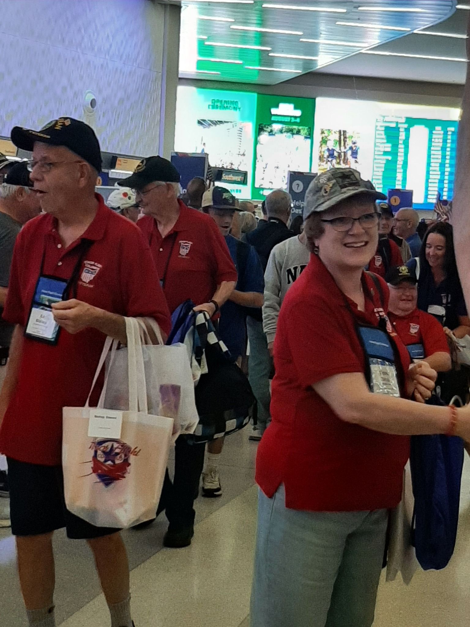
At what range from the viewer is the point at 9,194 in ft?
13.4

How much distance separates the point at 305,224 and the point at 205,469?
314 cm

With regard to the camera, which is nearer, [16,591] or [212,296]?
[16,591]

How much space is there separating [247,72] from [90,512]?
16.8 metres

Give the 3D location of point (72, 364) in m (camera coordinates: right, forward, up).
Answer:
(-0.48, 2.35, -0.15)

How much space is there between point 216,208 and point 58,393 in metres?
2.73

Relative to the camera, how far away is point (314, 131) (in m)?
19.8

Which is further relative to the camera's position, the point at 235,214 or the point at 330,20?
the point at 330,20

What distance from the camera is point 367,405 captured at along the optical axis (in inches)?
65.9

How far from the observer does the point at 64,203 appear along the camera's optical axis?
239cm

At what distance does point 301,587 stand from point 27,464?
96 centimetres

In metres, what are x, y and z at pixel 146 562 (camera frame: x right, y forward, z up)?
(-0.41, 3.68, -1.15)

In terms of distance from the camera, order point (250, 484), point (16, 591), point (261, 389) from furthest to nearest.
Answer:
1. point (261, 389)
2. point (250, 484)
3. point (16, 591)

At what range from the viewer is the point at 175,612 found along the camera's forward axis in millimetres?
3197

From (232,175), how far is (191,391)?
291 inches

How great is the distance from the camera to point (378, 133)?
20016mm

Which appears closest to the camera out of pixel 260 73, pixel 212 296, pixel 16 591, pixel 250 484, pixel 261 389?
pixel 16 591

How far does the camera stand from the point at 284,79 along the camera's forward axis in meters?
18.6

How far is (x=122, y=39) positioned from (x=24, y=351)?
9.10 metres

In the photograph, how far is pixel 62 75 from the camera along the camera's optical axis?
9805mm

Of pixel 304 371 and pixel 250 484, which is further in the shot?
pixel 250 484

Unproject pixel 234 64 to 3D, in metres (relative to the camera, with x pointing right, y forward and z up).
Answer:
(-0.01, 16.95, 5.29)

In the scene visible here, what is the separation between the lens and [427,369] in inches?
72.3
